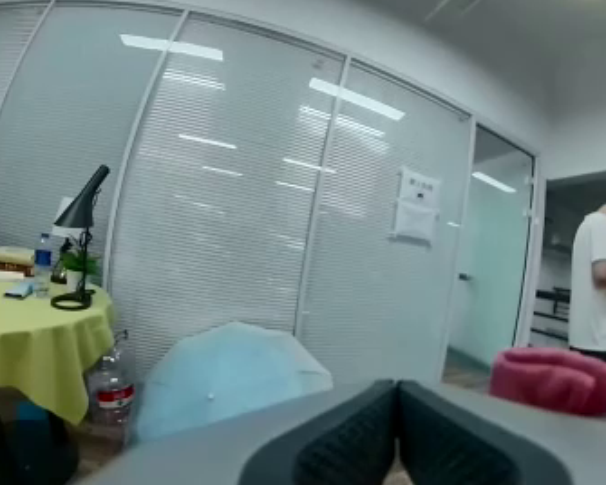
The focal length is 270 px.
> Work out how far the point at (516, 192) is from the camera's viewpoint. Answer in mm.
2128
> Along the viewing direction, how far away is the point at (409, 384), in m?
0.094
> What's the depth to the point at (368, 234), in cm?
177.6
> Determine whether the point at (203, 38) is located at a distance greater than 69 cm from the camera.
yes
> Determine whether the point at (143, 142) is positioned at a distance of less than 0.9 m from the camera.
no
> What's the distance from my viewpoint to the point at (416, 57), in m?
1.828
